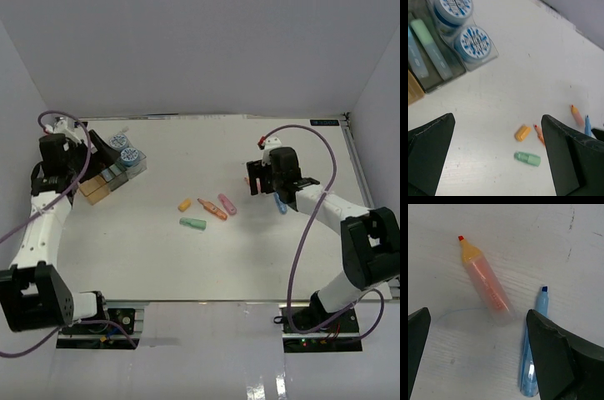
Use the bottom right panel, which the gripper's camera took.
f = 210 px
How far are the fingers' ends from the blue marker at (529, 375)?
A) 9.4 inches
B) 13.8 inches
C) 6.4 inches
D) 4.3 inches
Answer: D) 4.3 inches
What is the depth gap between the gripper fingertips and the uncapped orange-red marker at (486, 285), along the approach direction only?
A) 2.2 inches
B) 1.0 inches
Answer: A) 2.2 inches
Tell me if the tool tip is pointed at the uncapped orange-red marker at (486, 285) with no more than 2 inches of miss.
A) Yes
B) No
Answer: A) Yes
